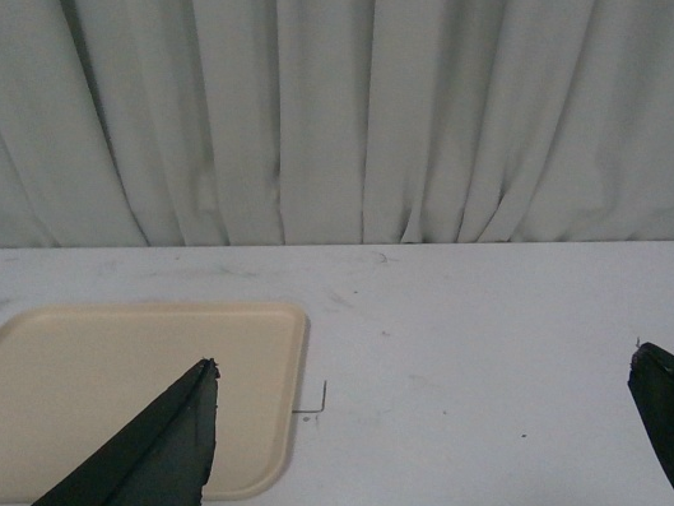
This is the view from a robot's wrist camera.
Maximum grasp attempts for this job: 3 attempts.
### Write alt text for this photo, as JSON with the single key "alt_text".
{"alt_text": "A shallow beige tray on a white table in front of a pleated curtain, with dark gripper fingers at the edges of the view."}

### Are the camera and the plate at (119, 390) separated by more than 30 cm?
yes

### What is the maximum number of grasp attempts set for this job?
The maximum is 3 grasp attempts.

### How far does the camera sit from pixel (199, 151) (cm)?
roughly 58.0 cm

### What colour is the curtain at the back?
Light grey

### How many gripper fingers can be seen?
Two

